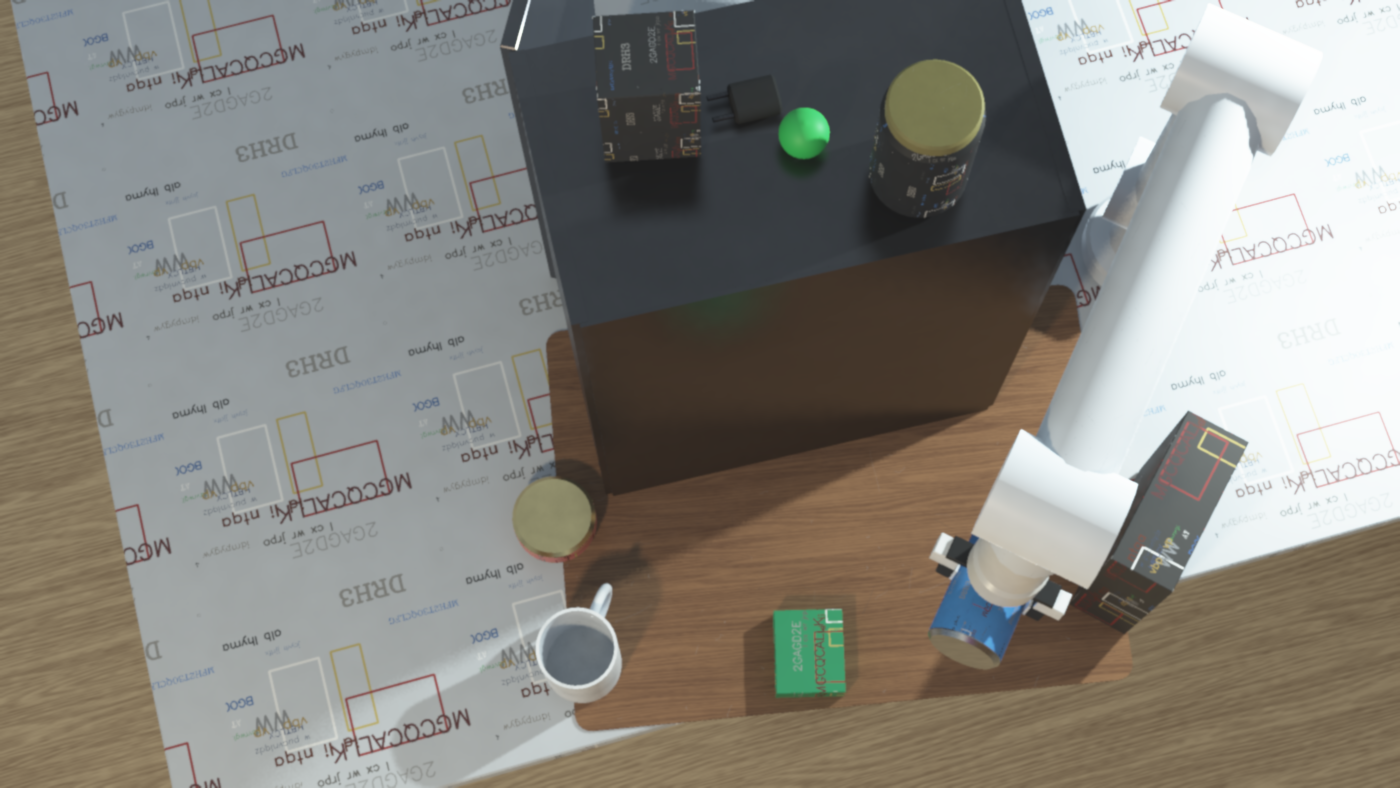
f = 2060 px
Query: Which is closer: the box @ (648, 85), the point at (654, 454)?
Result: box @ (648, 85)
Query: Find out if the can @ (554, 519) is farther than 2.9 feet from the camera
Result: Yep.
Query: Work out how far the point at (1110, 560) is from the camera's viewpoint. Use feet. Digits only.
Result: 6.2
